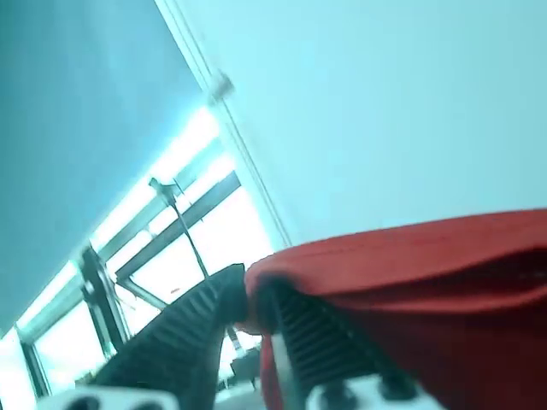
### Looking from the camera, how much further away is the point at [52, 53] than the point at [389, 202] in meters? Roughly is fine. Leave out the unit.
0.43

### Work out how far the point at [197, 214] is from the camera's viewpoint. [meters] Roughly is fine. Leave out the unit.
1.58

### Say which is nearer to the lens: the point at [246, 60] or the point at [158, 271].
point at [246, 60]

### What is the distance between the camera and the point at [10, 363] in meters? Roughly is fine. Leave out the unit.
2.29

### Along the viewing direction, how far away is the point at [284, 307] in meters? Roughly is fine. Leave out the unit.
0.11

